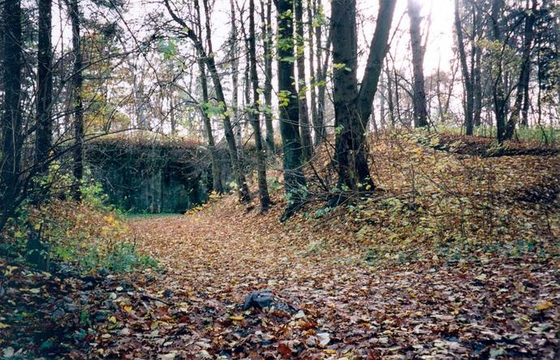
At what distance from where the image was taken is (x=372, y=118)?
1117 cm

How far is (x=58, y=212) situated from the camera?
874cm

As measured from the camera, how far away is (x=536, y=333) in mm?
3383

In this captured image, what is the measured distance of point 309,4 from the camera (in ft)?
31.4

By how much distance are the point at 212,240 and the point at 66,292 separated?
19.4 ft

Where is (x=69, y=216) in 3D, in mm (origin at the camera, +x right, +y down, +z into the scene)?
(-4864, 853, 9055)

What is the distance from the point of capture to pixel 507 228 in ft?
22.7

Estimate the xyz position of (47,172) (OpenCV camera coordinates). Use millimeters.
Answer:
(-2831, -94, 4773)

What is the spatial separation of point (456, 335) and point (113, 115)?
4.24 meters

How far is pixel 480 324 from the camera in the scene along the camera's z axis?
3.74 meters

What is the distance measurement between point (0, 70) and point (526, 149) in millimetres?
13029

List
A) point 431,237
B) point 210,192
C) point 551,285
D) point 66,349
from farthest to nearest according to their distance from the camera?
point 210,192 > point 431,237 > point 551,285 > point 66,349

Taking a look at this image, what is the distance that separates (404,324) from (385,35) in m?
6.79

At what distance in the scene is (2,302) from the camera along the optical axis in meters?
4.13

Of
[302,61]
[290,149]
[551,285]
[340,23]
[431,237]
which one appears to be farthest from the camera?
[302,61]

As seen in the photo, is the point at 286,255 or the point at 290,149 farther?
the point at 290,149

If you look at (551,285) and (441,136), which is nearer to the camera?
(551,285)

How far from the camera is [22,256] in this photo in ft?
17.3

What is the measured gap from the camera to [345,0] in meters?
8.84

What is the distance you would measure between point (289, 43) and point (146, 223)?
9812 mm

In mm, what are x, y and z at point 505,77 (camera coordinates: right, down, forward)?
(12692, -5786, 22094)

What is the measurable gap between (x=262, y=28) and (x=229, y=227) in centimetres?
638

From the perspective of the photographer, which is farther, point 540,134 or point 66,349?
point 540,134
